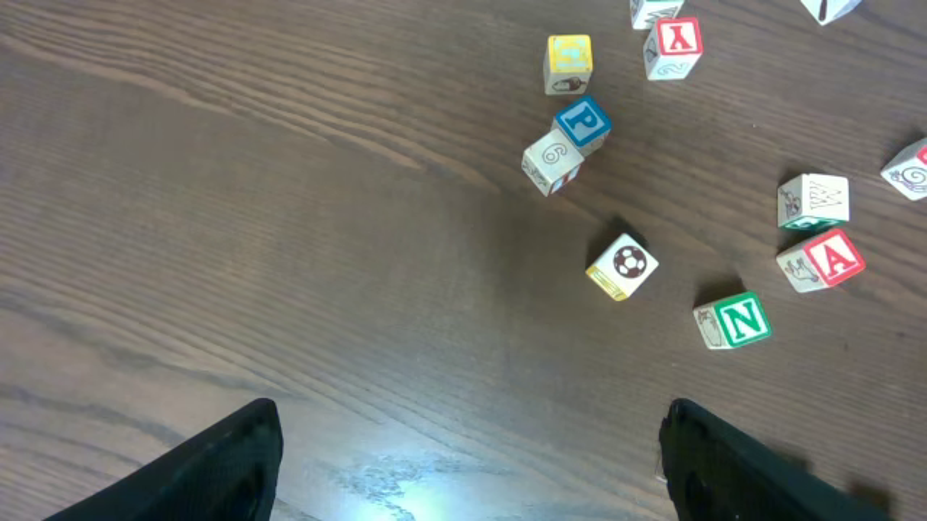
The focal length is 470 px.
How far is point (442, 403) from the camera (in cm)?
31.9
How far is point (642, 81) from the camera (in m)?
0.36
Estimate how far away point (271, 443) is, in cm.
9.4
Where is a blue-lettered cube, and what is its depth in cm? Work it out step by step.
Pixel: (584, 122)
Edge pixels: (567, 107), (601, 145)
Size in pixels = √((601 - 567)² + (145 - 107)²) = 51 px
Physical size ≈ 3.5 cm
Distance = focal length · physical size / size in pixels = 470 · 3.5 / 51 = 32.3 cm
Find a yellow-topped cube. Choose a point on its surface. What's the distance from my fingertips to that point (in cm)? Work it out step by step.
Where the fingertips would meet: at (461, 427), depth ≈ 9.5 cm
Yellow-topped cube: at (568, 58), depth ≈ 33.6 cm
Forward = object depth - fingertip depth = 33.6 - 9.5 = 24.1 cm
Right of the fingertips ≈ 7.4 cm
Down from the fingertips ≈ -17.9 cm
Distance = √(forward² + right² + down²) = √(24.1² + 7.4² + (-17.9)²) = 30.9 cm
